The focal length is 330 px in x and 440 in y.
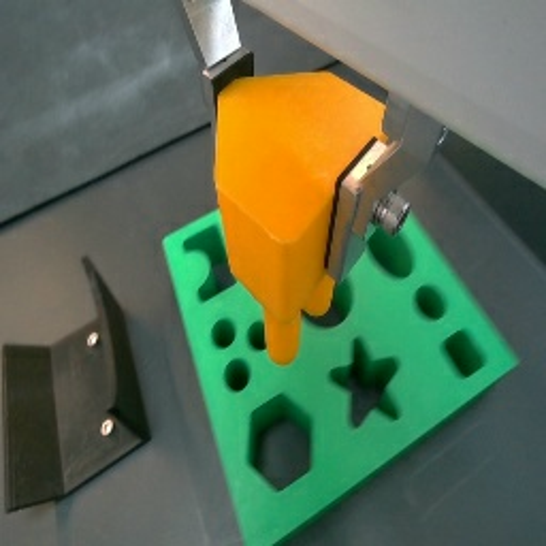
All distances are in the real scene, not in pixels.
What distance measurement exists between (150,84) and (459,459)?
48.2 centimetres

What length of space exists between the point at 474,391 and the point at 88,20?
0.522m

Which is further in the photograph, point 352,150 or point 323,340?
point 323,340

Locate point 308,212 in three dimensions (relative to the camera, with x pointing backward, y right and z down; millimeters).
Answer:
(-105, 13, -14)

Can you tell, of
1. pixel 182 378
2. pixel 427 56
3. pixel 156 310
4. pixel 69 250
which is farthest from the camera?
pixel 69 250

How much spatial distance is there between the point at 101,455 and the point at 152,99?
13.52 inches

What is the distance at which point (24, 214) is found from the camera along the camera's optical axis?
0.432 m

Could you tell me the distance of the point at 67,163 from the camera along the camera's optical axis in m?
0.437

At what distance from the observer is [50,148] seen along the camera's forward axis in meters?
0.430

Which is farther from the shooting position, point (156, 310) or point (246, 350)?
point (156, 310)

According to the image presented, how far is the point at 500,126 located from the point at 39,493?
1.132ft

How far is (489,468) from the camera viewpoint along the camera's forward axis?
271 mm

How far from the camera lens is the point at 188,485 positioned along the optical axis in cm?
28.4

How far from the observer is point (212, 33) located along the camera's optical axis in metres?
0.129

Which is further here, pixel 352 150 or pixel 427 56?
pixel 352 150

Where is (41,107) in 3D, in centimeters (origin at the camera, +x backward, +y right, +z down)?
(-42.3, -28.9, -15.9)

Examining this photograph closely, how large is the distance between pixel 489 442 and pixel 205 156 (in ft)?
1.298

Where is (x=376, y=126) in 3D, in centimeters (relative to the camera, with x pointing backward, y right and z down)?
(-11.9, 3.9, -3.9)

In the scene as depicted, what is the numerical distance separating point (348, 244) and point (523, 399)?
0.915 feet

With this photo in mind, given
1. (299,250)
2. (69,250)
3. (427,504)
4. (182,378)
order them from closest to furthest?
(299,250), (427,504), (182,378), (69,250)

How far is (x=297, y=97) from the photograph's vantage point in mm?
130

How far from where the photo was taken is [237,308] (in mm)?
296

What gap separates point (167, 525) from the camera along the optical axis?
0.272 meters
